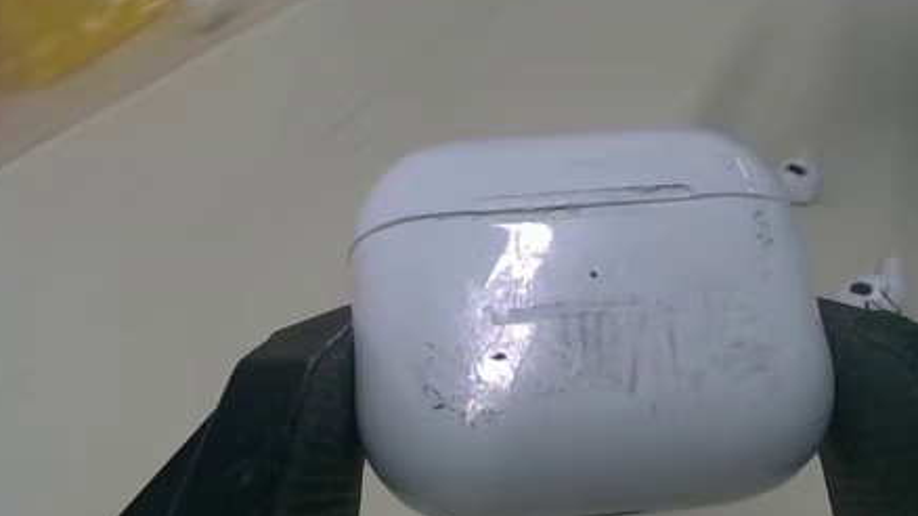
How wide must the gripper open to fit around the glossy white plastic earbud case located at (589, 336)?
Something like 0.049 metres.
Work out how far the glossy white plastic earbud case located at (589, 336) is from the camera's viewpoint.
That's 0.083 metres.
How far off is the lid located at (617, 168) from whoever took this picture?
Somewhere near 0.095 metres.
